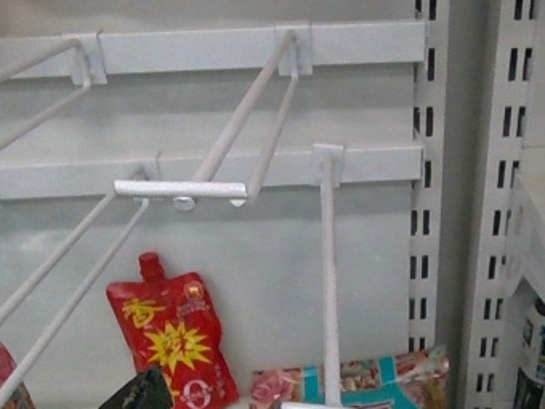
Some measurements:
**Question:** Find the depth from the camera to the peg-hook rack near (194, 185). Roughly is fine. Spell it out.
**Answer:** eight inches

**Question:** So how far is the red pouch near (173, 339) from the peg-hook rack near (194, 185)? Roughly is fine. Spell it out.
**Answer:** eighteen inches

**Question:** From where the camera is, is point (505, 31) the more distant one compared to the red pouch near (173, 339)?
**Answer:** no

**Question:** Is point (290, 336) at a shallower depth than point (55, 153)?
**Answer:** no

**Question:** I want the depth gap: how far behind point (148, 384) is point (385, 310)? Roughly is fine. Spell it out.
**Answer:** twenty-one inches

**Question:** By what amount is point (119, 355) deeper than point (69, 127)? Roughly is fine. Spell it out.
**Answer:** four inches

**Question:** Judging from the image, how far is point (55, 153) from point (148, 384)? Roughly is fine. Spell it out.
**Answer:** nineteen inches

